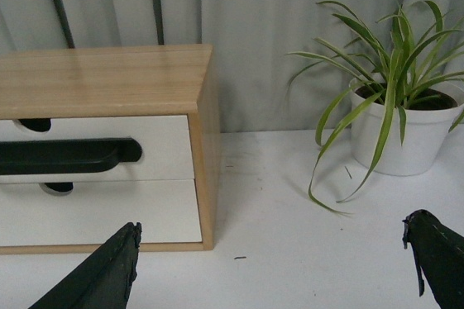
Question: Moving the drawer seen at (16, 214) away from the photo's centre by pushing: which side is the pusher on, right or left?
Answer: right

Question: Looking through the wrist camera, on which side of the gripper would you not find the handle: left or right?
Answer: right

